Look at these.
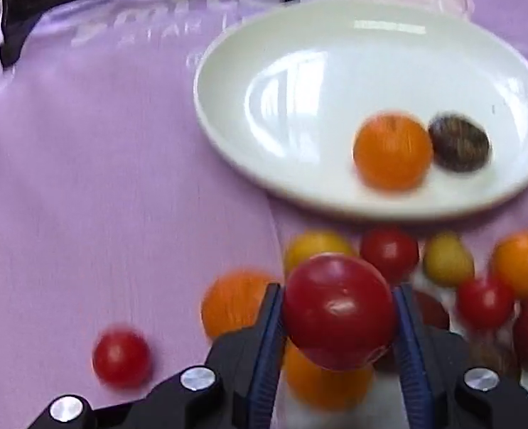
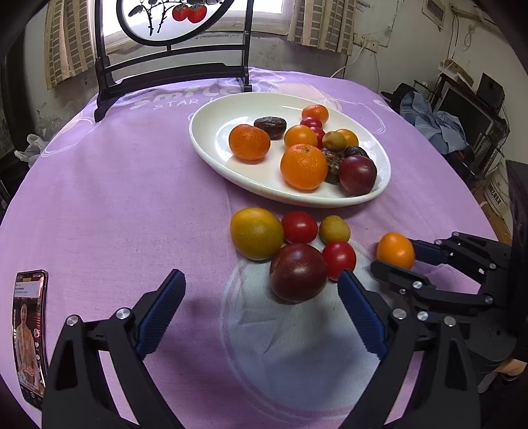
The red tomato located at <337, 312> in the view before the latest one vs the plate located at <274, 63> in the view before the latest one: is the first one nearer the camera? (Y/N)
Y
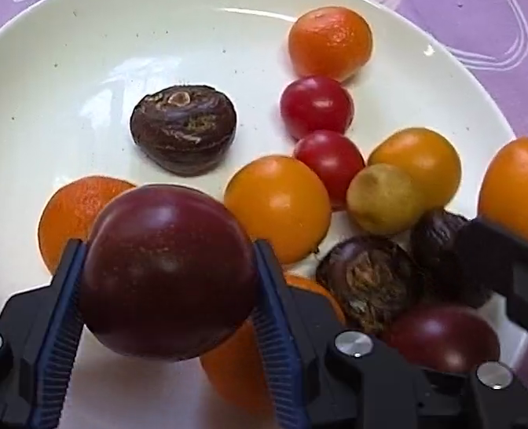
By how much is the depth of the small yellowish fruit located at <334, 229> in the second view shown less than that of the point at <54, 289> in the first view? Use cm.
8.1 cm
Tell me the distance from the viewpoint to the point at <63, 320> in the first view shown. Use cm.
about 22.2 cm
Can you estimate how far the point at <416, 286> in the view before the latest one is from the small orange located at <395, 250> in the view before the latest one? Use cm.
about 4.1 cm
